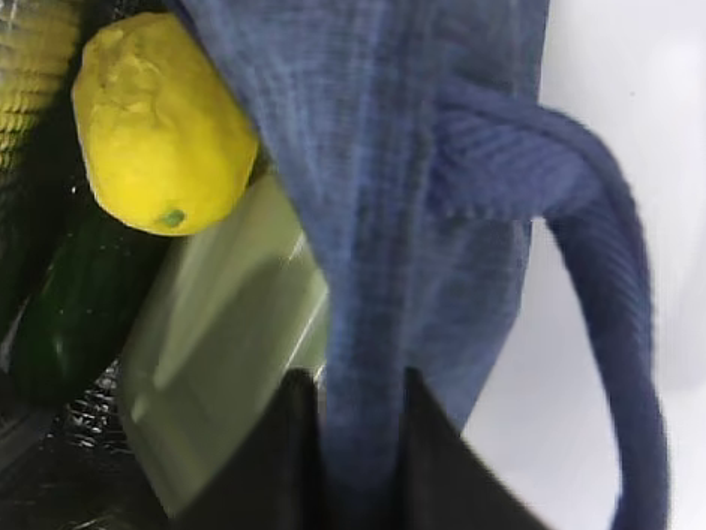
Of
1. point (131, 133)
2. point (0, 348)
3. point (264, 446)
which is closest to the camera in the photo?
point (264, 446)

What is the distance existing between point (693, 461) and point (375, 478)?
15.1 cm

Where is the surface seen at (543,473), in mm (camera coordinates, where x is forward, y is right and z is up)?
(235, 61, -67)

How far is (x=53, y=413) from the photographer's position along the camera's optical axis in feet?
0.880

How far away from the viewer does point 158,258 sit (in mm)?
252

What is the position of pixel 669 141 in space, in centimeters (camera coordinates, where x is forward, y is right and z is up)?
(21.8, 9.3, 3.6)

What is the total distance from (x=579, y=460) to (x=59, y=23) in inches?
7.76

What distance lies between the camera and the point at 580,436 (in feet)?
0.752

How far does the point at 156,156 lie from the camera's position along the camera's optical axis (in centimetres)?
19.6

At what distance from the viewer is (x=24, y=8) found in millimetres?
184

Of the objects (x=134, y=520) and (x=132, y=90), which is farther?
(x=134, y=520)

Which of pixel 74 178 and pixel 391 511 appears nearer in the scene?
pixel 391 511

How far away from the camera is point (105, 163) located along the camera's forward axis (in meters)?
0.198

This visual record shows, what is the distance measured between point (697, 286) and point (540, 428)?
65mm

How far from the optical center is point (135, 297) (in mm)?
253

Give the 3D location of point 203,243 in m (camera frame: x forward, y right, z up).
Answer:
(0.230, -0.047, 0.007)

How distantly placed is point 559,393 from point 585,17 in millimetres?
119

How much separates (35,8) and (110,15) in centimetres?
3.8

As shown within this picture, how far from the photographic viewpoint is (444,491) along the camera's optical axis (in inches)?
3.22

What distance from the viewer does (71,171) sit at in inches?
9.40

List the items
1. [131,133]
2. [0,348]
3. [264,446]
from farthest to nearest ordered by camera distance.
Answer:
[0,348], [131,133], [264,446]

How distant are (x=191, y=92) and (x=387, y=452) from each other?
0.439 feet
